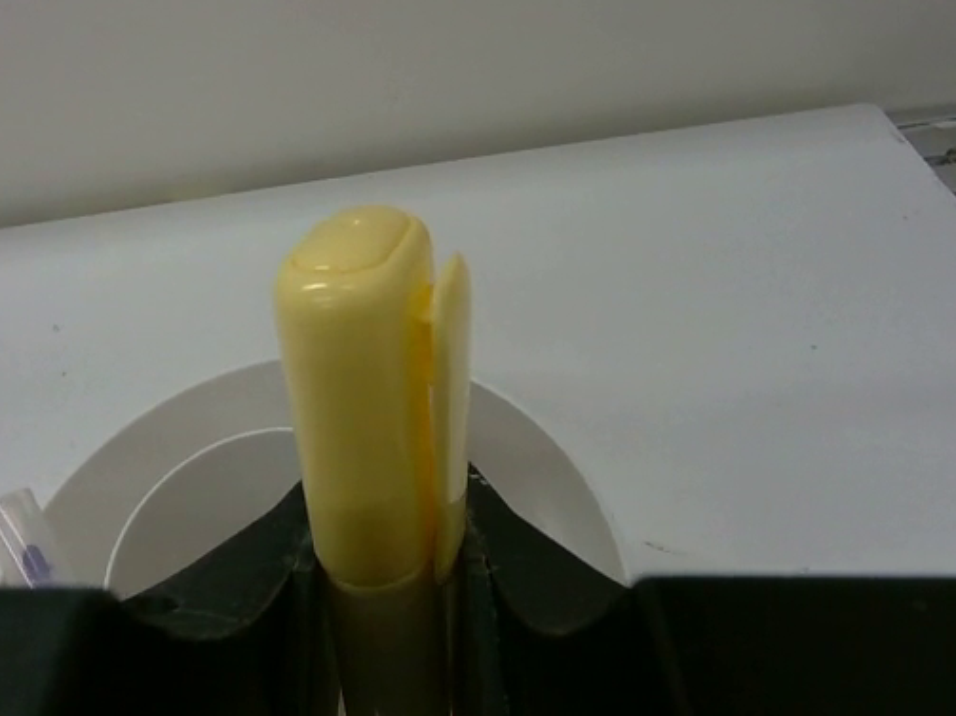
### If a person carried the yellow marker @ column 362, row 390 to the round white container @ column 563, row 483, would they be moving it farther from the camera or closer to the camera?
farther

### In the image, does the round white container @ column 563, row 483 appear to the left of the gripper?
No.

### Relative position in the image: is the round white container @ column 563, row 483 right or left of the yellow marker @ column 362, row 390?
right

